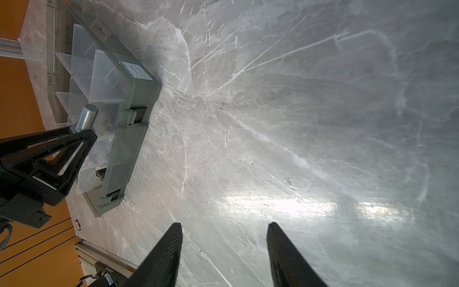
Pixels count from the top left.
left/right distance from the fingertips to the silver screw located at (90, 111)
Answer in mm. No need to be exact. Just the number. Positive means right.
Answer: -169
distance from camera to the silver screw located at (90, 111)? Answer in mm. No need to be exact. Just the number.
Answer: 205
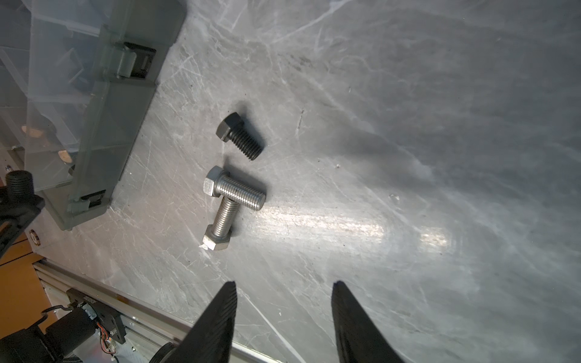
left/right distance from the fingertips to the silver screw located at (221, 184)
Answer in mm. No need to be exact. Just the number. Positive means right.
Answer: -50
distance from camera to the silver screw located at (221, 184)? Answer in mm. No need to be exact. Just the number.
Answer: 169
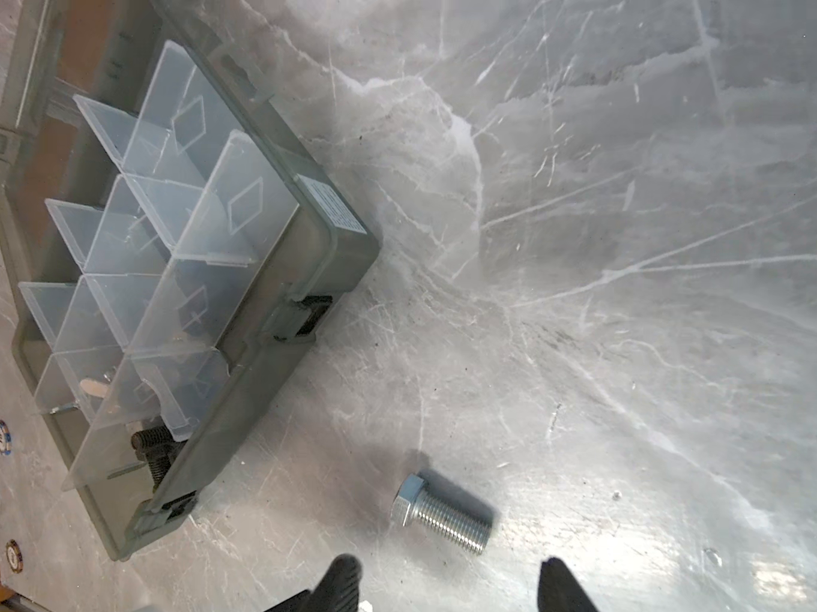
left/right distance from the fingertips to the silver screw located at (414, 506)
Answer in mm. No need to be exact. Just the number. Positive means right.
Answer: -15
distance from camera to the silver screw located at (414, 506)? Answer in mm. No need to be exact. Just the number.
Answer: 206
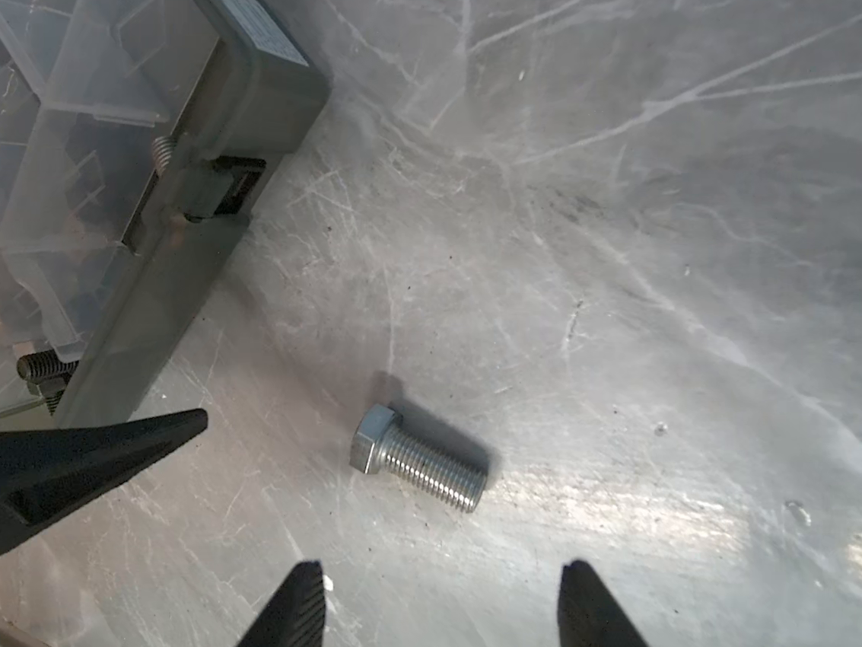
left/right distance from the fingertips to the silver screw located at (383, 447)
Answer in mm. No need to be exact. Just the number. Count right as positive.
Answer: -19
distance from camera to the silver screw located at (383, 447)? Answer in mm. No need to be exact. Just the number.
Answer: 190
